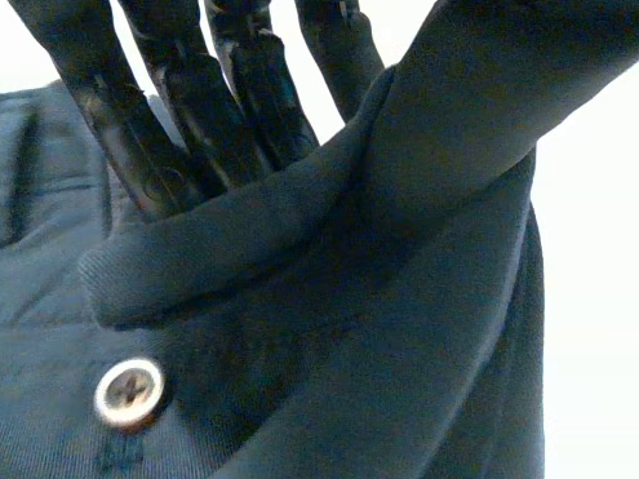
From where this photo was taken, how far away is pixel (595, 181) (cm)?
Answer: The camera is 78.0 centimetres from pixel (595, 181).
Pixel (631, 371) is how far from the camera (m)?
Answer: Maybe 0.466 metres.
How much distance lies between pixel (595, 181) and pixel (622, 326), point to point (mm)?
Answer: It comes to 329 millimetres.
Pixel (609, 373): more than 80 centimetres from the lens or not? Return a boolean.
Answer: False
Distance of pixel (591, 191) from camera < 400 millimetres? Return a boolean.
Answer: False
